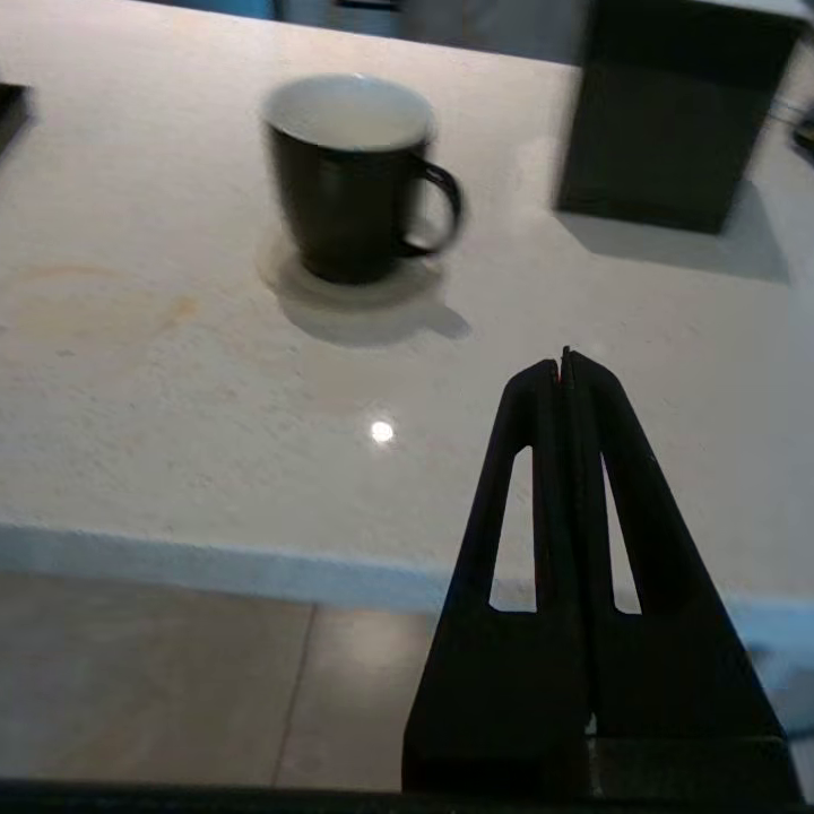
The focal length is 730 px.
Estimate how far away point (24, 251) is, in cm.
38.8
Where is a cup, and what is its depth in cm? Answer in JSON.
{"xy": [354, 182], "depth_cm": 35.7}
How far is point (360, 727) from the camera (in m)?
1.060
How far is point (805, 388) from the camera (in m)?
0.391
